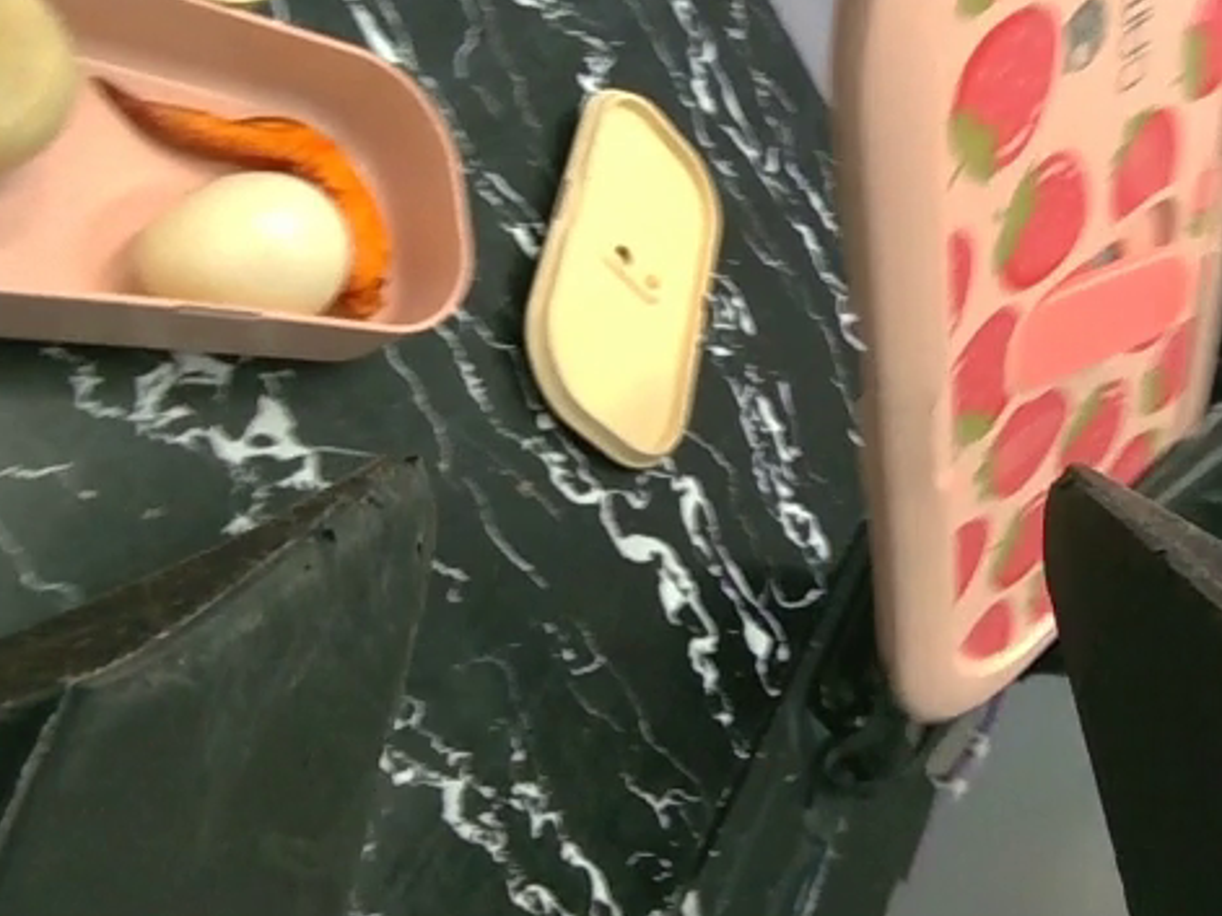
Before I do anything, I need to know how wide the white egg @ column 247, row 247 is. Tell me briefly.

Somewhere near 57mm.

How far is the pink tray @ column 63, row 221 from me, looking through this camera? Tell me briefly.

Estimated at 319mm.

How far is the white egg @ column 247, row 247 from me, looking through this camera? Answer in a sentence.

I'd say 320mm.

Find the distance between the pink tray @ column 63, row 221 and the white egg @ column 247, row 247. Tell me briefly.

approx 54mm

